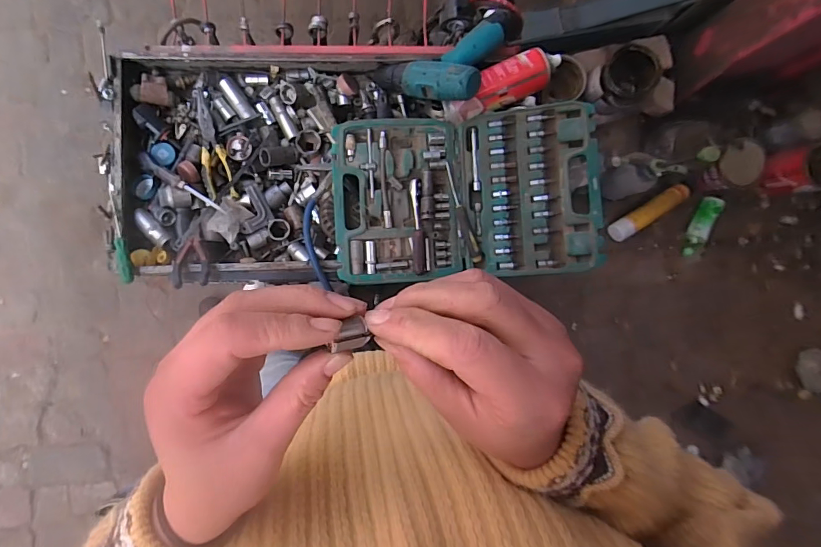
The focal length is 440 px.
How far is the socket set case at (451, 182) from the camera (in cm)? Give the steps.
Edge pixels: (332, 204), (601, 181)
Actual size across the line of sight ≈ 39.3 cm
Apparent size = √((601 - 332)² + (204 - 181)²) = 270 px
Distance from the camera = focal length × actual size / apparent size = 440 × 39.3 / 270 = 64.0 cm
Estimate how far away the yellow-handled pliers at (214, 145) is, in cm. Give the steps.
Edge pixels: (202, 82), (227, 182)
Actual size across the line of sight ≈ 16.7 cm
Apparent size = √((227 - 202)² + (182 - 82)²) = 103 px
Distance from the camera = focal length × actual size / apparent size = 440 × 16.7 / 103 = 71.3 cm
